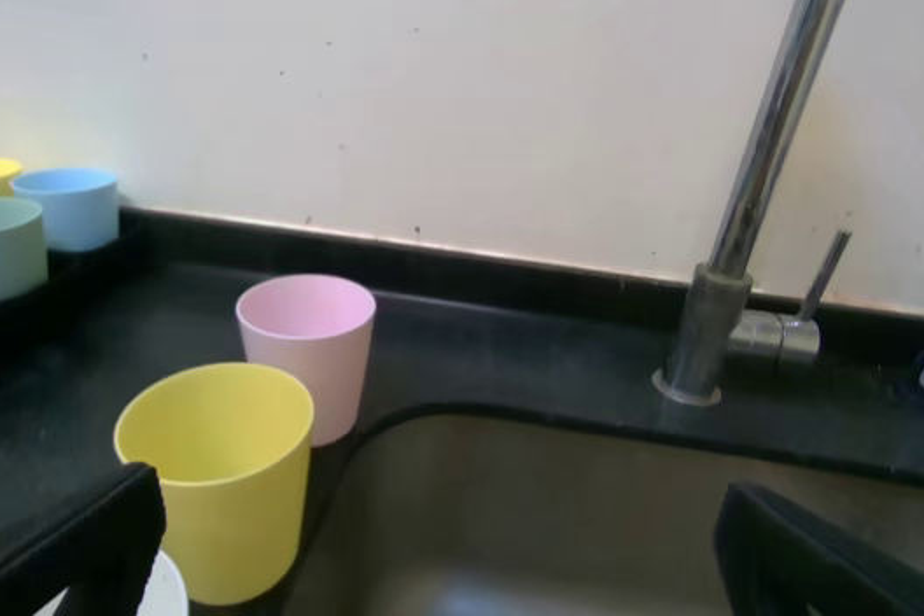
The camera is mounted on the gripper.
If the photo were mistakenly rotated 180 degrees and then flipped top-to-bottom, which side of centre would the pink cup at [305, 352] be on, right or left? Right.
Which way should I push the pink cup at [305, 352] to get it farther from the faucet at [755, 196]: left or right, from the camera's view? Left.
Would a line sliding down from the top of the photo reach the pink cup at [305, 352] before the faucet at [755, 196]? No.
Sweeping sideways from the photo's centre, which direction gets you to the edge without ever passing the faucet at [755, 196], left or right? Left.
